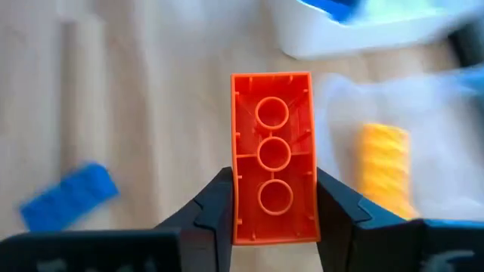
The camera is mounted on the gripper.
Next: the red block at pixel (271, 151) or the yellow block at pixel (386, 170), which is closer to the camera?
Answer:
The red block.
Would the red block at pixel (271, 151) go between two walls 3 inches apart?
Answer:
Yes.
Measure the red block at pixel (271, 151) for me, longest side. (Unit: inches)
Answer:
2.5 inches.
